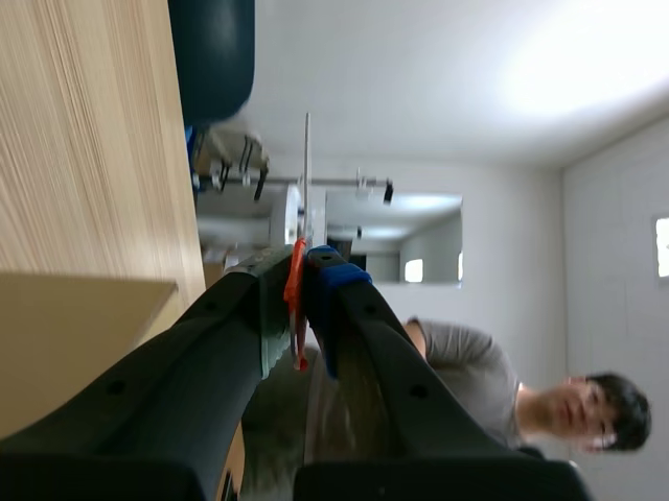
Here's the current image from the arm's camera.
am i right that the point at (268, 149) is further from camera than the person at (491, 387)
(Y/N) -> Y.
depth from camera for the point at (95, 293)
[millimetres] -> 193 mm.
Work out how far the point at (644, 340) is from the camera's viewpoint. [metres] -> 1.879 m.
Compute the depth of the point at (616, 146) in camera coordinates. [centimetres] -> 207.8 cm.
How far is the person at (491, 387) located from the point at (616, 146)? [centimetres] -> 168.7 cm.
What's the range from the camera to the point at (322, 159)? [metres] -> 2.509 m.
